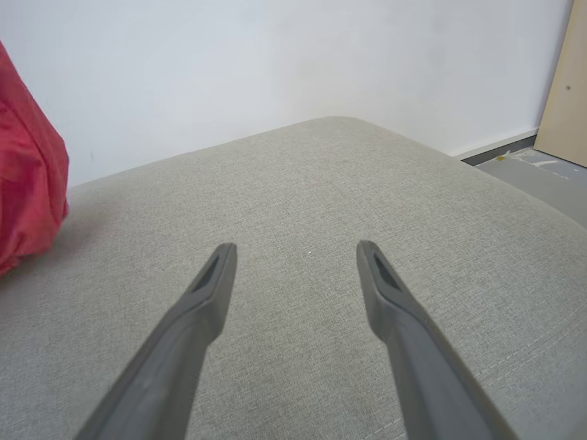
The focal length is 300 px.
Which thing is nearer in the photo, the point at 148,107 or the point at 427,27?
the point at 148,107

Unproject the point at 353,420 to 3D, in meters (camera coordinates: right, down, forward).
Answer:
(0.034, 0.114, 0.160)

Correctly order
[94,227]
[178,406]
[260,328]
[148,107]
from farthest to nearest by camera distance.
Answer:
[148,107] > [94,227] > [260,328] > [178,406]

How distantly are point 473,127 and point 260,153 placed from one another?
2.553 ft

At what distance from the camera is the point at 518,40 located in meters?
0.81

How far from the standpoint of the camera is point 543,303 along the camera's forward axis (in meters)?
0.20

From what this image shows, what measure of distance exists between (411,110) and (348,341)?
2.569 ft

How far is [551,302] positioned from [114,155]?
74.8cm

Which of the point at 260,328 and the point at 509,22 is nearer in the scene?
the point at 260,328

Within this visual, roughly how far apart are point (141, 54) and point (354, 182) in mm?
513

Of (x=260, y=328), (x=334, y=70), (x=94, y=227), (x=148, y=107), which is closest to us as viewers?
(x=260, y=328)

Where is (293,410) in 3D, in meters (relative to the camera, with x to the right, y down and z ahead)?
(0.000, 0.112, 0.168)

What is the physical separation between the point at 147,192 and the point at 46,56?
0.40m

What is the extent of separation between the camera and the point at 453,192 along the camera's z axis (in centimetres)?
30.2

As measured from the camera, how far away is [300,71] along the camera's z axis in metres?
0.69

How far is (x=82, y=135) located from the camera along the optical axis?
24.41 inches

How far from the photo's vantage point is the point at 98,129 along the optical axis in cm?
62.5

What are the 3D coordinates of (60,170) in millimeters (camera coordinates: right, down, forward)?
(-210, -45, 279)

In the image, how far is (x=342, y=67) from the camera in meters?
0.71

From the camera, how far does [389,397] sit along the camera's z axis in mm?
165

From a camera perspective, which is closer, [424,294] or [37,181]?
[424,294]

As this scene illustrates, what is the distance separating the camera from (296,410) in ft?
0.55

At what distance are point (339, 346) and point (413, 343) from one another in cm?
13.5
